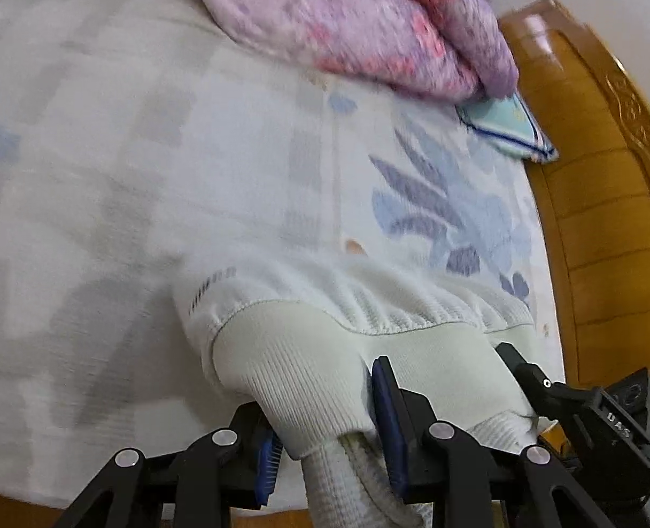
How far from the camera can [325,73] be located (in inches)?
22.49

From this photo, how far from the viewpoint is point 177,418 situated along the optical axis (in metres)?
0.286

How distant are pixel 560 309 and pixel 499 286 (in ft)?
1.162

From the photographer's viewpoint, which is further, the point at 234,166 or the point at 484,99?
the point at 484,99

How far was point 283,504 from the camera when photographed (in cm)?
31.1

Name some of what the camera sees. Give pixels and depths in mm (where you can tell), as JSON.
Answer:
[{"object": "floral bedsheet", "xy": [117, 160], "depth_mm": 325}, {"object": "purple-pink quilt", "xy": [358, 16], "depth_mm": 534}, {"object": "wooden headboard", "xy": [614, 203]}]

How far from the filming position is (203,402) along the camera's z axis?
12.07 inches

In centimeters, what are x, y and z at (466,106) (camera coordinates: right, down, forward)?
(41.4, -47.7, 83.3)

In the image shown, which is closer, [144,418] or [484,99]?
[144,418]

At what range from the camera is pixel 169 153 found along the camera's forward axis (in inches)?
14.35

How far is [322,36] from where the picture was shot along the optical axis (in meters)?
0.515

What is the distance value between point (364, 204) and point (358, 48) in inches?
13.24

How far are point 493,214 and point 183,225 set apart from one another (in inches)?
28.37

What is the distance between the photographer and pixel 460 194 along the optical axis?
69.6cm

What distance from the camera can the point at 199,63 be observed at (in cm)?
42.4

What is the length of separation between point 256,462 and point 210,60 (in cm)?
55.9

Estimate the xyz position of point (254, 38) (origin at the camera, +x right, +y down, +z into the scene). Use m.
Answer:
(-0.129, -0.411, 0.484)

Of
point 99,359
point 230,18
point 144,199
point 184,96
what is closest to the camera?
point 99,359
